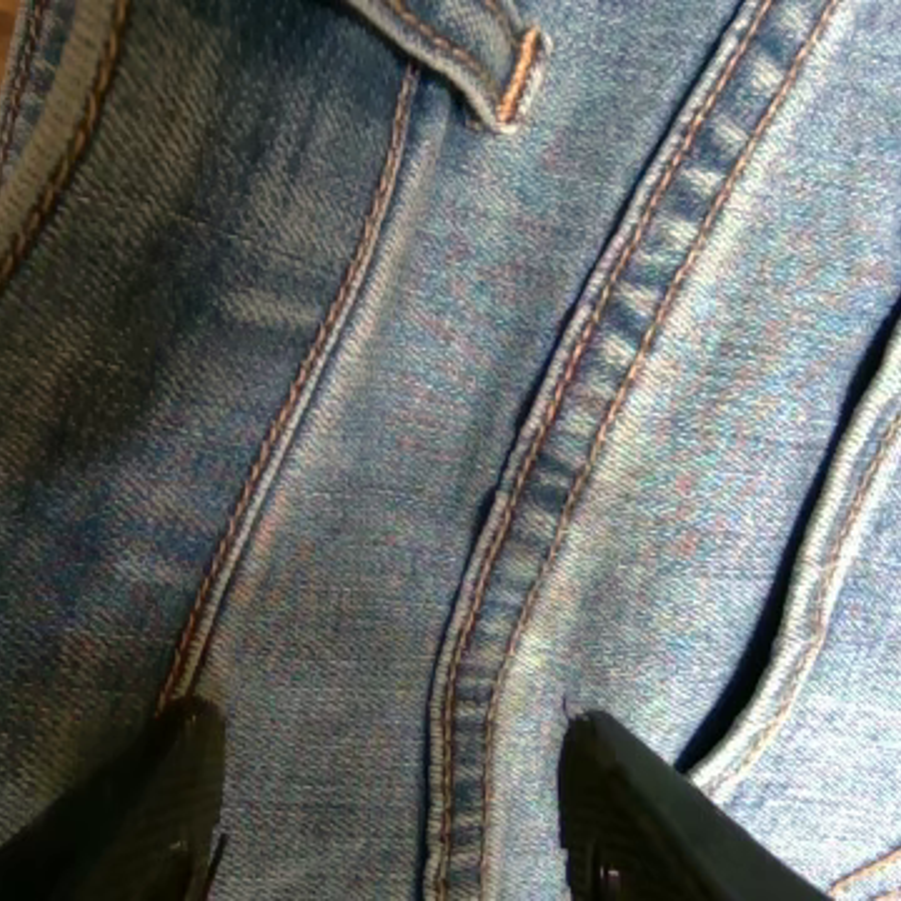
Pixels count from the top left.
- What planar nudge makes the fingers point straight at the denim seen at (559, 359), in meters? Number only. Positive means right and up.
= [+0.023, +0.034]
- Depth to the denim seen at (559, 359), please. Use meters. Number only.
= 0.114
